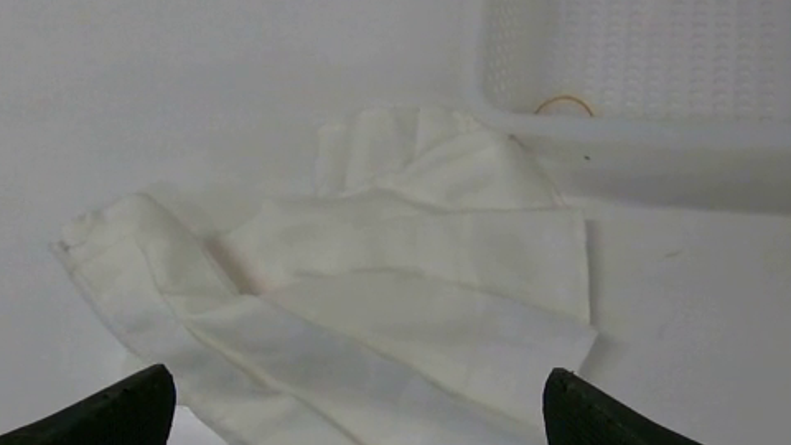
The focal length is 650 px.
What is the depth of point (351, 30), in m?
0.553
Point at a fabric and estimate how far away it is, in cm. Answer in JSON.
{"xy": [365, 335], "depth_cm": 43.0}
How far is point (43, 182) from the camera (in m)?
0.582
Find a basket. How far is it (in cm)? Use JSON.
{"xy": [702, 25], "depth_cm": 48.5}
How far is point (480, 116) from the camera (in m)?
0.409
